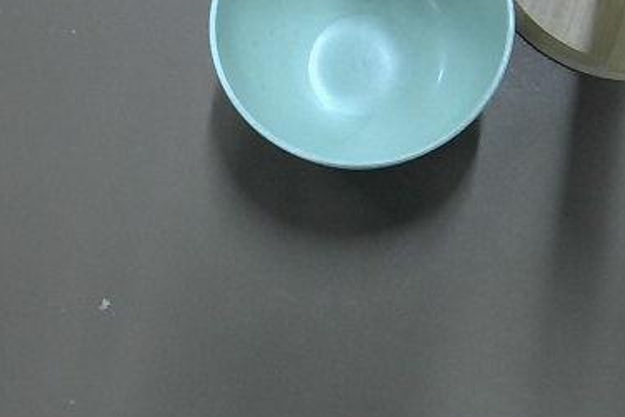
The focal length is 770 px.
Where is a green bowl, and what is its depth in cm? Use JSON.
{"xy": [365, 17], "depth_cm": 38.7}
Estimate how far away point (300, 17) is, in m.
0.381
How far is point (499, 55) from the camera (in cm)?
33.4
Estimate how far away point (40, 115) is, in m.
0.403
